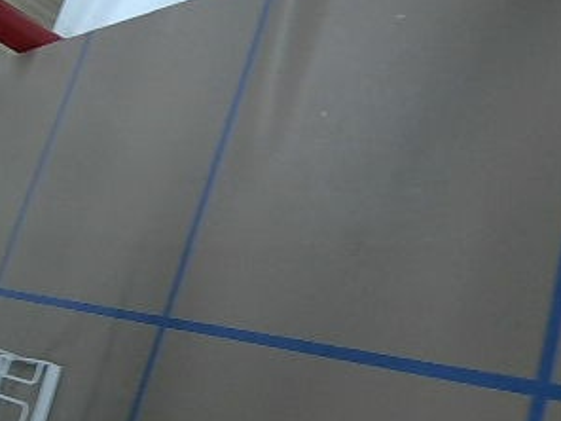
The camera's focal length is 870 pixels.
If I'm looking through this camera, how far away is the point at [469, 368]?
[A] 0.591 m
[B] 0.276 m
A
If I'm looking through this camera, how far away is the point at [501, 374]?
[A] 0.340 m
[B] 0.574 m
B
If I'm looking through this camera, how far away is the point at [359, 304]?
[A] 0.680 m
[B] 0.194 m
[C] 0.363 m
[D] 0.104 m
A
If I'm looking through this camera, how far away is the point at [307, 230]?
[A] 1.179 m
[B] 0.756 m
B
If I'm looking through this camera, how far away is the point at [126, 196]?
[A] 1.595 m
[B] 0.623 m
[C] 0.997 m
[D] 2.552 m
C
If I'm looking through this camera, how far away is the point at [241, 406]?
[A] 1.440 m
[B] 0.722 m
B
